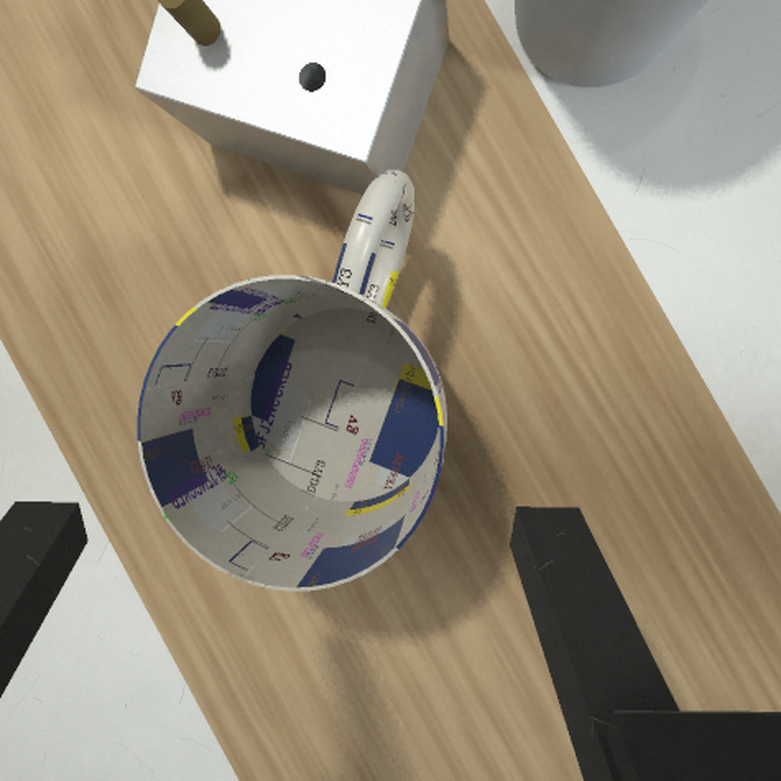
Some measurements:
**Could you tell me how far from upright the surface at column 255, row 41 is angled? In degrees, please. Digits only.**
90

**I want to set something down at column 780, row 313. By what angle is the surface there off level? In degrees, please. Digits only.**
0

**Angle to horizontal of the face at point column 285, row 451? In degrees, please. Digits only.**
0

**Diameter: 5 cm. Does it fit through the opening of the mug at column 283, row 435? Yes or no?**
Yes

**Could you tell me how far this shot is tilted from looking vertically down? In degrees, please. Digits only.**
9

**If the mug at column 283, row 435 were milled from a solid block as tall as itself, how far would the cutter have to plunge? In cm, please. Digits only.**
8

